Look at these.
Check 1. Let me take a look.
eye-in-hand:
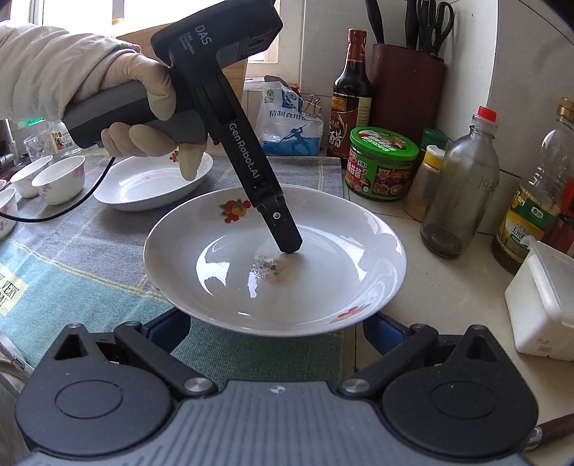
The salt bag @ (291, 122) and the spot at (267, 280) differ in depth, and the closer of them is the spot at (267, 280).
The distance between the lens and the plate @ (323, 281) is 162 millimetres.
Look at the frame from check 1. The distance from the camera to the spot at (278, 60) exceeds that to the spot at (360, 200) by 170 millimetres.
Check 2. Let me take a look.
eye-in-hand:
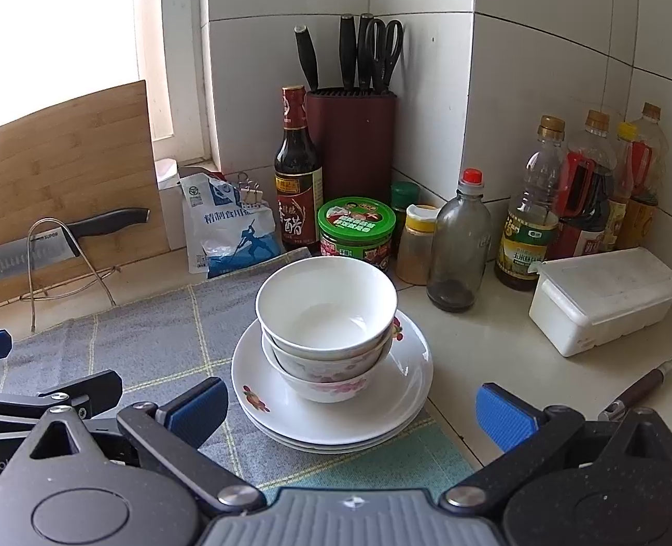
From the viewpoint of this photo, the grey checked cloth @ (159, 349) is 413 millimetres away.
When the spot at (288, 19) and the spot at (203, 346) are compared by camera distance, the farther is the spot at (288, 19).
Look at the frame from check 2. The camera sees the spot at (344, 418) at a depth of 321 millimetres.
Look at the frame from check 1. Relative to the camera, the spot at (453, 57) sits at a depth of 277 millimetres.
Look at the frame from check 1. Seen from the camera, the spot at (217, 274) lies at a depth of 165 millimetres.
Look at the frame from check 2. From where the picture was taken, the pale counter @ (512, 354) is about 396 millimetres away.
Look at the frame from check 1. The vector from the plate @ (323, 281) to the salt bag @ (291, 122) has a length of 363 millimetres.
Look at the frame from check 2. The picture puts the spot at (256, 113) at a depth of 565 millimetres.
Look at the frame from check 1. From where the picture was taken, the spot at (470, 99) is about 254 millimetres away.
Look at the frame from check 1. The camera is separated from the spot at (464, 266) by 263 millimetres.
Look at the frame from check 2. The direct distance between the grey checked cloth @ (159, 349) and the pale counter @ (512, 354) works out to 404 millimetres.
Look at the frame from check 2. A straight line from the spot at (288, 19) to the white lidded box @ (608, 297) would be 584 millimetres long.
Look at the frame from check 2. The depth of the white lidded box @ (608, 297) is 353 millimetres.
